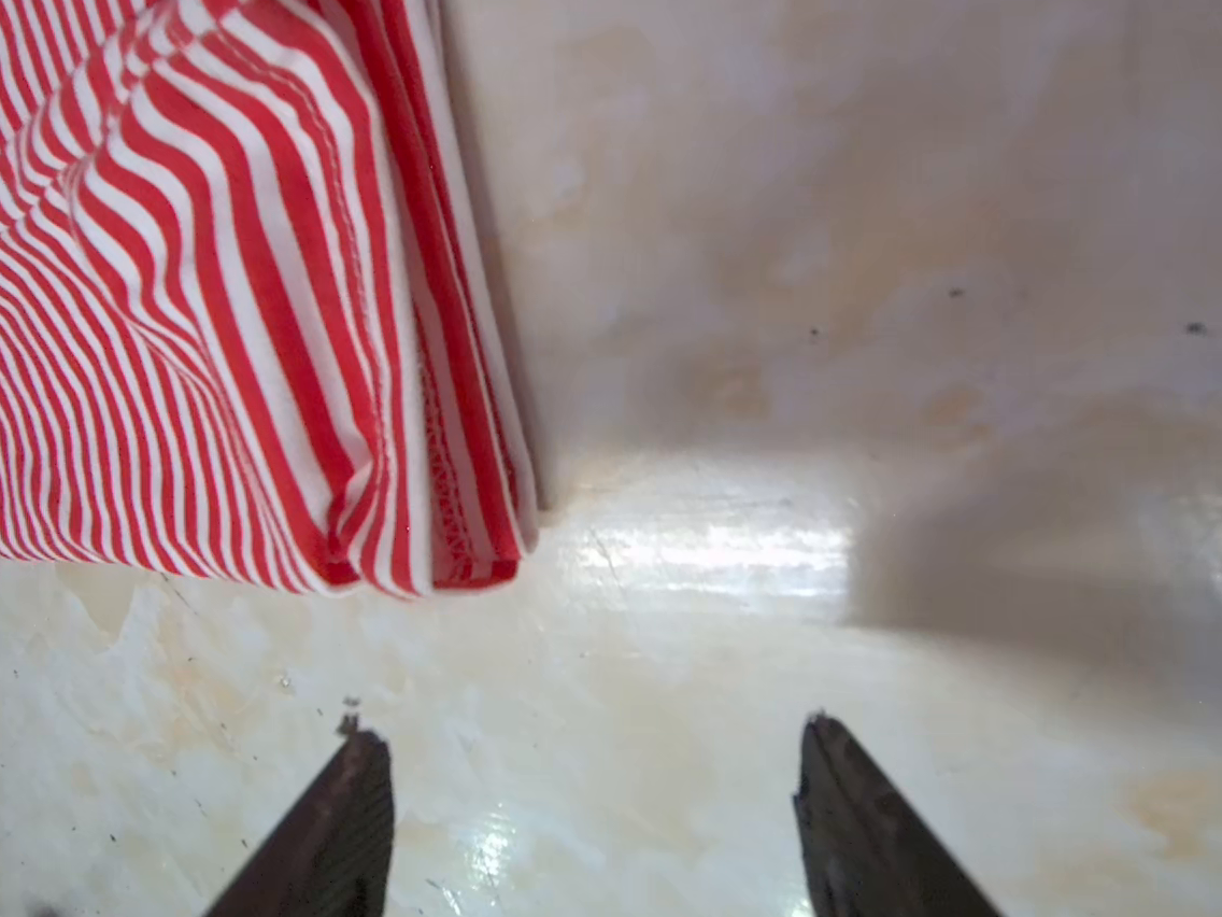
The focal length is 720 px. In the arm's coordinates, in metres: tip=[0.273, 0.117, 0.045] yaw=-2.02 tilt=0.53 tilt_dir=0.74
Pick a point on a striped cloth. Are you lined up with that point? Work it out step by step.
Striped cloth: at (30, 205)
Spot straight below the gripper: (686, 614)
Offset right in the picture ≈ -0.162 m
Offset up in the picture ≈ 0.060 m
Picture right, in the arm's axes = (cos(yaw), sin(yaw)) = (cos(-2.02), sin(-2.02)) = (-0.434, -0.901)
Picture up, in the arm's axes = (-sin(yaw), cos(yaw)) = (0.901, -0.434)
Move = offset right * picture right + offset up * picture up = -0.162 * (-0.434, -0.901) + 0.060 * (0.901, -0.434) = (0.124, 0.120) m
Goal = tip + move = (0.273, 0.117) + (0.124, 0.120) = (0.397, 0.237) m
Length of the move = sqrt(0.124^2 + 0.120^2) = 0.173 m
Lined up (within 0.02 m)? 0.173 >= 0.02, so no
